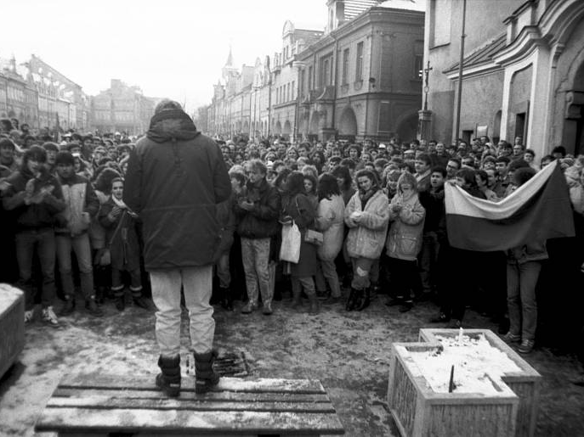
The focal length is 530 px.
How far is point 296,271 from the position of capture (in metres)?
7.62

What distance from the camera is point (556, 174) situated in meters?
5.90

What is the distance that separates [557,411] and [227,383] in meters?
3.09

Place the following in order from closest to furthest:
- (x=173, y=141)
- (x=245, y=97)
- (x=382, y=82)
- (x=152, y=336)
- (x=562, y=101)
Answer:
1. (x=173, y=141)
2. (x=152, y=336)
3. (x=562, y=101)
4. (x=382, y=82)
5. (x=245, y=97)

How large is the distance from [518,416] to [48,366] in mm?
4551

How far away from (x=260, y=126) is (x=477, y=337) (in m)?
57.4

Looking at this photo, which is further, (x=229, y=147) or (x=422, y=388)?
(x=229, y=147)

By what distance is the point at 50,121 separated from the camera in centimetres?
825

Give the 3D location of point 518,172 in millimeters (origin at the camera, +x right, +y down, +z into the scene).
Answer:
(2776, -562, 6368)

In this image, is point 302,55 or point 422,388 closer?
point 422,388

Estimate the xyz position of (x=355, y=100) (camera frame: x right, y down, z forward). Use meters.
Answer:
(3.97, -7.35, 32.73)

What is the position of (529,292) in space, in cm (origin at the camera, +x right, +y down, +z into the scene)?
(273, 85, 599)

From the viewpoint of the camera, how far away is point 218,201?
4099 mm

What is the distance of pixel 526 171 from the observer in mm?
6358

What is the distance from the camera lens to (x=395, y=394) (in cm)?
456

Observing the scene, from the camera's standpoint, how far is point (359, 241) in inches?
296

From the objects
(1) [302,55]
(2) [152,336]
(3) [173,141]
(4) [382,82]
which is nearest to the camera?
(3) [173,141]

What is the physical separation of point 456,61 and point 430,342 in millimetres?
21777

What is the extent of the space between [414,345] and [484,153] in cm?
907

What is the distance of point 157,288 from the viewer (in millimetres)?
4004

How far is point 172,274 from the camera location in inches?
158

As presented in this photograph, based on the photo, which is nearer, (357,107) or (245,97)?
(357,107)

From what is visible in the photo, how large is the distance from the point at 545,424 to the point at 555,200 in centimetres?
251
